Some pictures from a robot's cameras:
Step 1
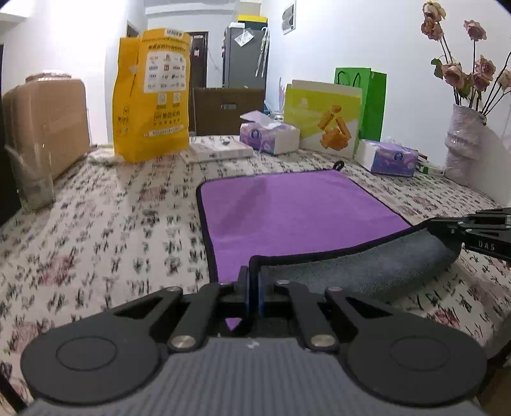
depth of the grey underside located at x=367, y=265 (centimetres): 19
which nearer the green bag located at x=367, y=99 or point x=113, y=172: point x=113, y=172
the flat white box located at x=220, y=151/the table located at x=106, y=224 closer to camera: table
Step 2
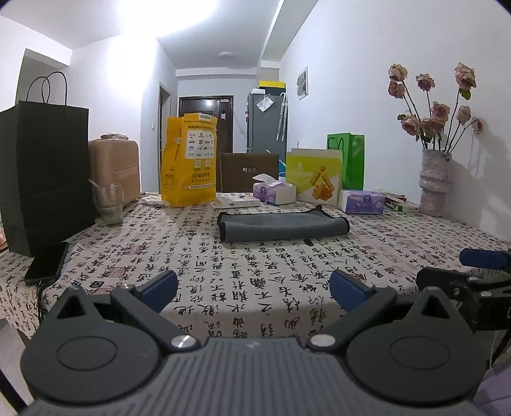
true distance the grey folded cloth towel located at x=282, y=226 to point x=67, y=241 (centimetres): 50
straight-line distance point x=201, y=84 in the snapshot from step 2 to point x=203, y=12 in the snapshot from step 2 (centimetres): 246
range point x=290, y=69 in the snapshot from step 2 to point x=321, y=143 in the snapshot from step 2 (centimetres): 166
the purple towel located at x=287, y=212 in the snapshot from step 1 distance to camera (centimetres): 32
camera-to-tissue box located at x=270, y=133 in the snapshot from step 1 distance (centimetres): 55
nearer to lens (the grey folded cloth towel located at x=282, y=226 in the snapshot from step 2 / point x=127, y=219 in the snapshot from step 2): grey folded cloth towel located at x=282, y=226 in the snapshot from step 2
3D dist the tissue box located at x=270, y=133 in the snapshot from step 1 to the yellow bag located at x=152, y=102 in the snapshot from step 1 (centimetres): 28
